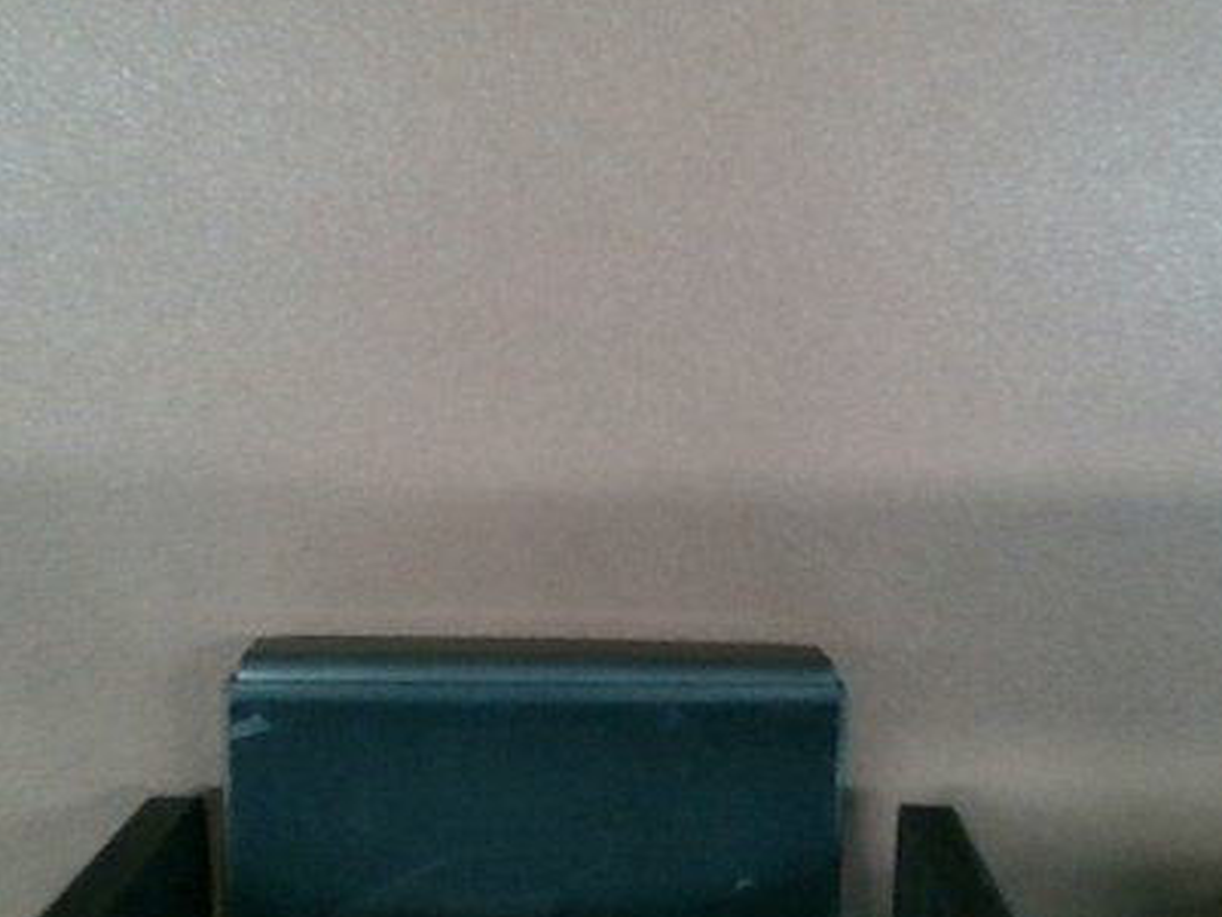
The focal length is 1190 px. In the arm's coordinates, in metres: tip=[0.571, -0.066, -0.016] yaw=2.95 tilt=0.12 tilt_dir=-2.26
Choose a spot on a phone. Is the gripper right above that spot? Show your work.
Phone: at (533, 875)
Going straight down, the gripper lands at: (562, 835)
Gap right in the picture ≈ -0.004 m
Gap up in the picture ≈ 0.005 m, ignoring height (the point only appears below the landing spot because of the viewpoint)
Picture right, in the arm's axes = (cos(yaw), sin(yaw)) = (cos(2.95), sin(2.95)) = (-0.982, 0.190)
Picture up, in the arm's axes = (-sin(yaw), cos(yaw)) = (-0.190, -0.982)
Move = gap right * picture right + gap up * picture up = -0.004 * (-0.982, 0.190) + 0.005 * (-0.190, -0.982) = (0.003, -0.006) m
Target = tip + move = (0.571, -0.066) + (0.003, -0.006) = (0.574, -0.072) m
Length of the move = sqrt(0.003^2 + (-0.006)^2) = 0.007 m
Lined up (within 0.02 m)? 0.007 < 0.02, so yes
